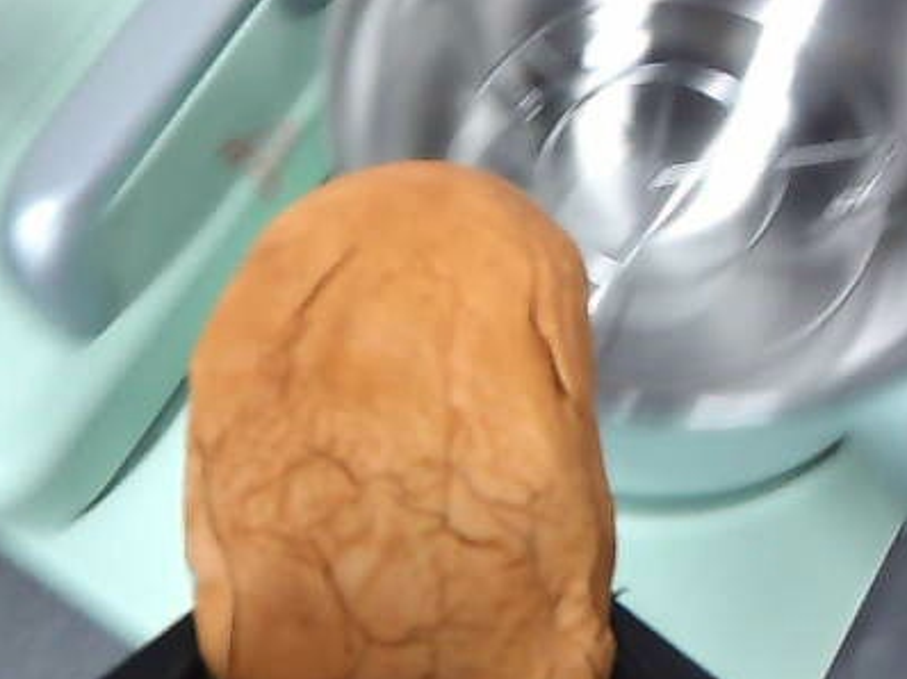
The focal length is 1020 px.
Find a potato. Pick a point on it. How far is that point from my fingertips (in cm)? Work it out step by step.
Where the fingertips would meet: pixel (407, 637), depth ≈ 12.3 cm
Potato: pixel (404, 506), depth ≈ 10.4 cm
Forward = object depth - fingertip depth = 10.4 - 12.3 = -1.9 cm
Right of the fingertips ≈ 0.0 cm
Down from the fingertips ≈ -1.8 cm
Straight-line distance = sqrt(forward^2 + right^2 + down^2) = sqrt((-1.9)^2 + 0.0^2 + (-1.8)^2) = 2.6 cm
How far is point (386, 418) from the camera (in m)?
0.11
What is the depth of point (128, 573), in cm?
28.0
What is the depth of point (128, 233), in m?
0.27
